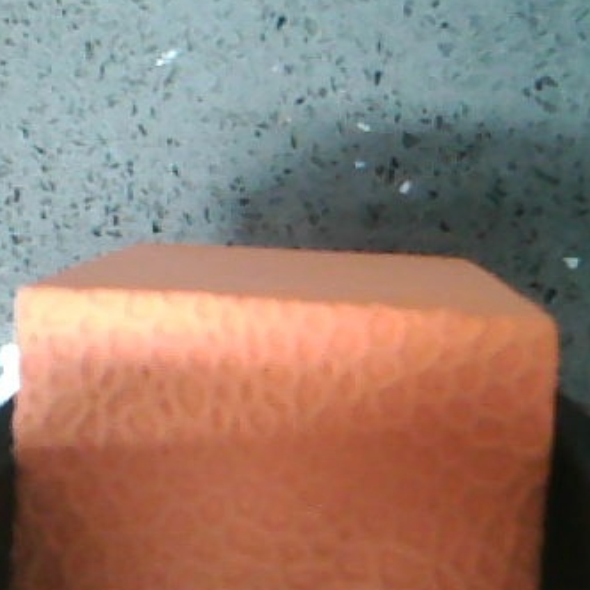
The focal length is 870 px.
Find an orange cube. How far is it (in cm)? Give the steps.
Location: (281, 448)
Endpoints: (15, 445), (550, 445)
Apparent size = 550 - 15 = 535 px
Real size: about 5.5 cm
Distance from the camera = focal length * real size / apparent size = 870 * 5.5 / 535 = 8.9 cm
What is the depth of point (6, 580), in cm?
7.1
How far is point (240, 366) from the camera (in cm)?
9.0
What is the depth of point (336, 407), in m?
0.089
